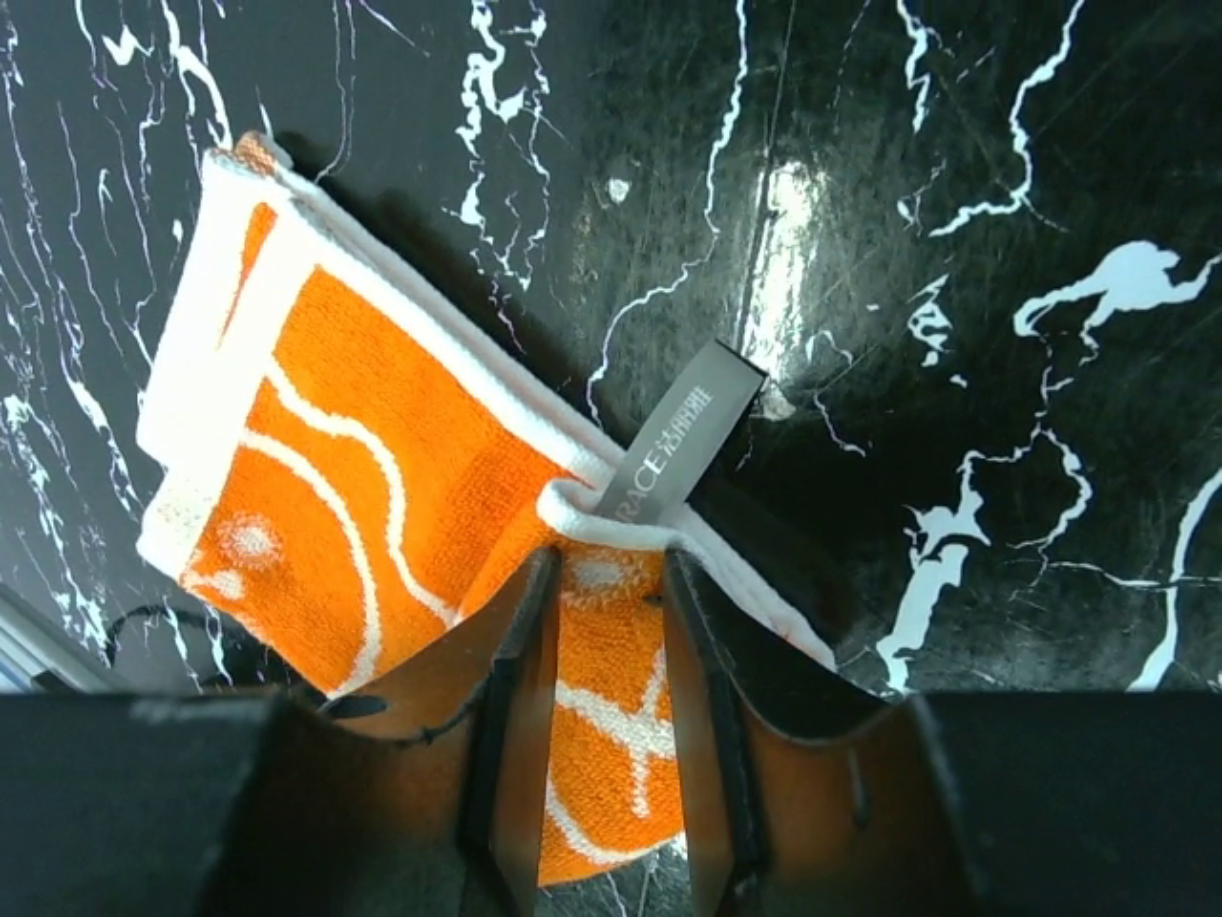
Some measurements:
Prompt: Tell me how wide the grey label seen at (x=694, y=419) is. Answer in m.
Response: Around 0.014 metres, I'd say.

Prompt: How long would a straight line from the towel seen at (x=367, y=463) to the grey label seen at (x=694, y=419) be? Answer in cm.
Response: Straight line: 8.6 centimetres.

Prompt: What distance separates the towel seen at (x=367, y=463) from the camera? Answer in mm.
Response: The camera is 180 millimetres from the towel seen at (x=367, y=463).

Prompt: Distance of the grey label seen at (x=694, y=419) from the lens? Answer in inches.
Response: It's about 5.4 inches away.

